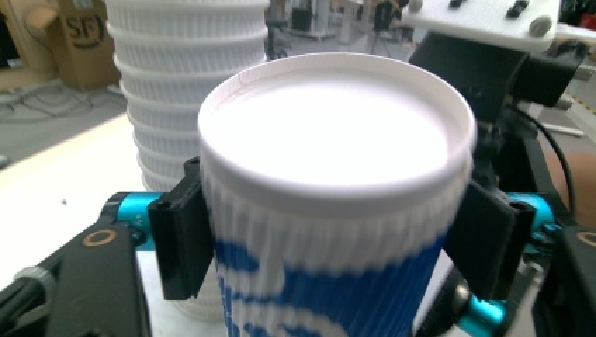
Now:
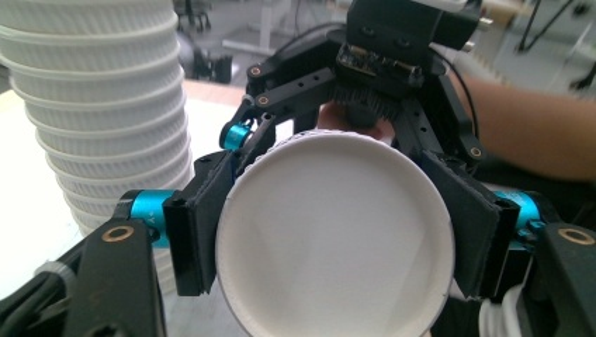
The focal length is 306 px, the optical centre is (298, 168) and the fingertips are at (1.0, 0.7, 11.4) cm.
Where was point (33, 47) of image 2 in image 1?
[148, 82]
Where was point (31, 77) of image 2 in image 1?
[142, 108]
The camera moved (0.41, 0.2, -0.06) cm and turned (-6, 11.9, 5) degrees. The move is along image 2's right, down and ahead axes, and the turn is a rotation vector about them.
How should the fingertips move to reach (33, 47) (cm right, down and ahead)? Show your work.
Match in image 1: (148, 82)
Lens distortion: small
With the camera's turn undone = (148, 82) rotated by (6, -11.9, -5) degrees = (41, 50)
Shift in x = 41 − 33 = 8 px, too small to triangulate
Depth ≈ 12.0 cm
Right of the camera = (x − centre x) × depth / focal length = (33 − 298) × 12.0 / 306 = -10.4 cm
Down from the camera = (y − centre y) × depth / focal length = (47 − 168) × 12.0 / 306 = -4.7 cm
From the fingertips = (right, down, depth) − fingertips = (-10.4, -4.7, 12.0) − (1.0, 0.7, 11.4) = (-11.4, -5.4, 0.6) cm
Between the fingers? no
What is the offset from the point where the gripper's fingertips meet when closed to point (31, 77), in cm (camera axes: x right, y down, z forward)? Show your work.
Match in image 1: (142, 108)
Lens distortion: small
With the camera's turn undone = (142, 108) rotated by (6, -11.9, -5) degrees = (38, 82)
Shift in x = 38 − 31 = 7 px, too small to triangulate
Depth ≈ 12.8 cm
Right of the camera = (x − centre x) × depth / focal length = (31 − 298) × 12.8 / 306 = -11.2 cm
Down from the camera = (y − centre y) × depth / focal length = (77 − 168) × 12.8 / 306 = -3.8 cm
From the fingertips = (right, down, depth) − fingertips = (-11.2, -3.8, 12.8) − (1.0, 0.7, 11.4) = (-12.2, -4.5, 1.4) cm
Between the fingers? no
